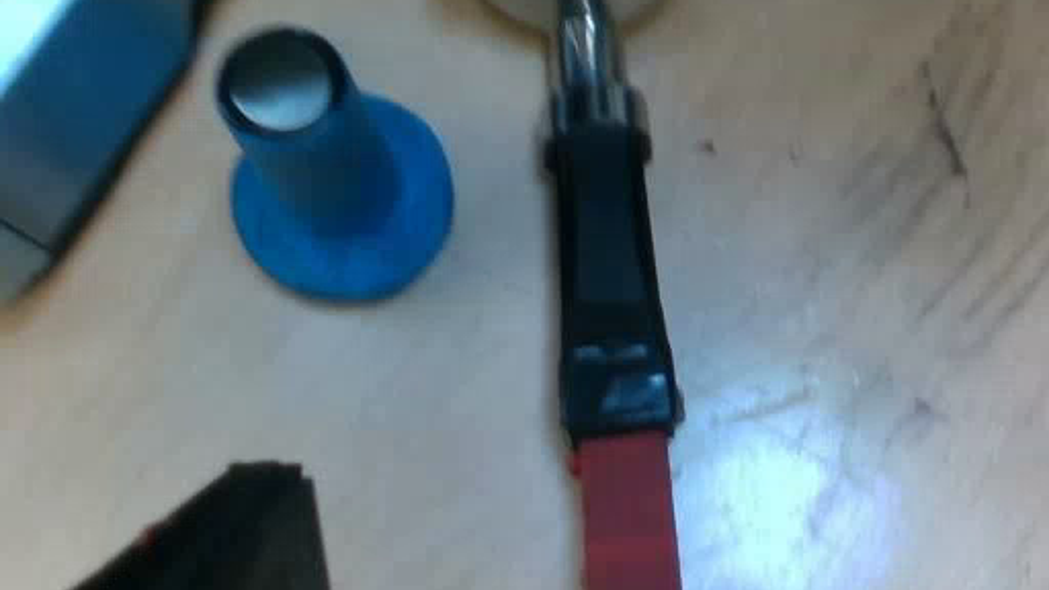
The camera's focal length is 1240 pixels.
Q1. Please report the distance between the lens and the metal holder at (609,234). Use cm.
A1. 27.8 centimeters

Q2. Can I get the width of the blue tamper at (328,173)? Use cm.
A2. 4.8 centimeters

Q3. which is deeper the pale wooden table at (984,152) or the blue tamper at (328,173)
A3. the pale wooden table

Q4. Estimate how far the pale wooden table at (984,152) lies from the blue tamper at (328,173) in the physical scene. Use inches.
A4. 6.4 inches

